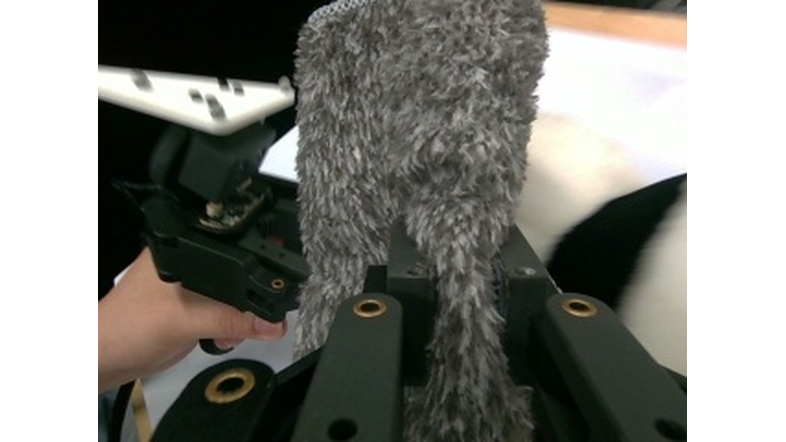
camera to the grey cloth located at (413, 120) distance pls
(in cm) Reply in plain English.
The grey cloth located at (413, 120) sits 9.4 centimetres from the camera.
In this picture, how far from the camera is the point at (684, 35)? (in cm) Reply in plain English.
The distance from the camera to the point at (684, 35) is 33.6 centimetres.
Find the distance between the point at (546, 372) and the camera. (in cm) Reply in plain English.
The point at (546, 372) appears at a camera distance of 7.0 centimetres.
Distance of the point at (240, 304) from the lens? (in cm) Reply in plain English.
The scene depth at the point at (240, 304) is 19.3 centimetres.
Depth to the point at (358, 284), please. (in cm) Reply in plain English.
In camera coordinates, the point at (358, 284) has a depth of 11.1 centimetres.
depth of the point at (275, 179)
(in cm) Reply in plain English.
Looking through the camera, the point at (275, 179) is about 24.1 centimetres away.
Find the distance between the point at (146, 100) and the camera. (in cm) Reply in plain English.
The point at (146, 100) lies at roughly 16.0 centimetres from the camera.
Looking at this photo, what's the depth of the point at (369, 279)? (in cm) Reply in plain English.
The depth of the point at (369, 279) is 8.9 centimetres.
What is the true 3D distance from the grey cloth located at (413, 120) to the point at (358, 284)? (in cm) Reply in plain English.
Going straight from the grey cloth located at (413, 120) to the point at (358, 284) covers 4.7 centimetres.
